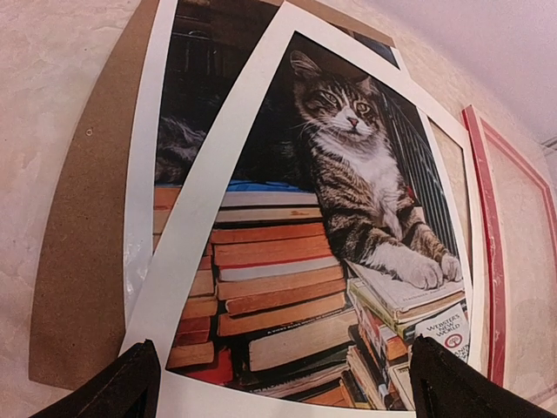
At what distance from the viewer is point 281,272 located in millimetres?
184

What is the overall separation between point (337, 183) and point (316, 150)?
0.030m

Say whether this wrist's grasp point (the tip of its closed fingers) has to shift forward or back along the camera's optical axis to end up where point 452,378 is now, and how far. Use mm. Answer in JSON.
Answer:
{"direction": "back", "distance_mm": 29}

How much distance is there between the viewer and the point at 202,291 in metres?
0.160

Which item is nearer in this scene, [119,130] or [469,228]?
[119,130]

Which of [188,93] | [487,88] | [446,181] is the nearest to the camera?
[188,93]

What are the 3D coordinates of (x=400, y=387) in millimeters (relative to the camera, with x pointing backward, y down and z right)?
(-188, 131, 89)

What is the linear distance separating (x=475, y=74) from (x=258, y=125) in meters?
0.543

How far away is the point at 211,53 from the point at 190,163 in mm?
103

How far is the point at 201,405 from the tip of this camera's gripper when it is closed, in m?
0.081

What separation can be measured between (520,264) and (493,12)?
1.365ft

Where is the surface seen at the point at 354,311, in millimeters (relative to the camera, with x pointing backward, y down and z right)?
(-194, 68, 50)

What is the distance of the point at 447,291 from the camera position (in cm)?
23.9

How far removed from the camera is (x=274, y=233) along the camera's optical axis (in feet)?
0.626

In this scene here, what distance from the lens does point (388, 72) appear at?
318 millimetres

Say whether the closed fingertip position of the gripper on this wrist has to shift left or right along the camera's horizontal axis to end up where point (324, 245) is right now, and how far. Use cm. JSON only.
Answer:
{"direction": "right", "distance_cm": 2.9}

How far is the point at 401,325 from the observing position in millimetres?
207

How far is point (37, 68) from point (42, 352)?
0.190 m

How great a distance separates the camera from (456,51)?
1.507 feet

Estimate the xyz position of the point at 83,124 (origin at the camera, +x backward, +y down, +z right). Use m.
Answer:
(-0.160, -0.053, -0.122)

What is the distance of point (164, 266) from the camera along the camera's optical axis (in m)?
0.156

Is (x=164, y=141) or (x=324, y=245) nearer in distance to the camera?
(x=164, y=141)

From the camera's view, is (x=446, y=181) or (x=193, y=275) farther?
(x=446, y=181)

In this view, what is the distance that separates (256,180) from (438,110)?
0.284 metres

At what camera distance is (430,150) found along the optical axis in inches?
11.77

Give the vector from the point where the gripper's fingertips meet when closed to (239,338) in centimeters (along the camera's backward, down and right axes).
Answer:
(-6.5, 2.1, -2.3)

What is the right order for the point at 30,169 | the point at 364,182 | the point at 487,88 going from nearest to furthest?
the point at 30,169 < the point at 364,182 < the point at 487,88
